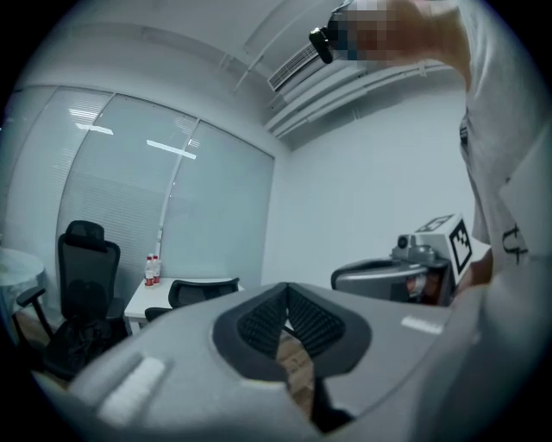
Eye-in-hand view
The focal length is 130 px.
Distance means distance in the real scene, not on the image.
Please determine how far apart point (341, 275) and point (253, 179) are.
176 cm
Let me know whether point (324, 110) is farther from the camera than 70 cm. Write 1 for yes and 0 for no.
1
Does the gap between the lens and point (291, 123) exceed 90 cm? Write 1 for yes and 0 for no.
1
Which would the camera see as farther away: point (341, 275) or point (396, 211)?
point (396, 211)
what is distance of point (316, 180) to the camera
161 cm
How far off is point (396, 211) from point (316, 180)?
98 cm
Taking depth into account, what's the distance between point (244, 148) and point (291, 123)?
80 cm
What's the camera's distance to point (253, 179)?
173 cm
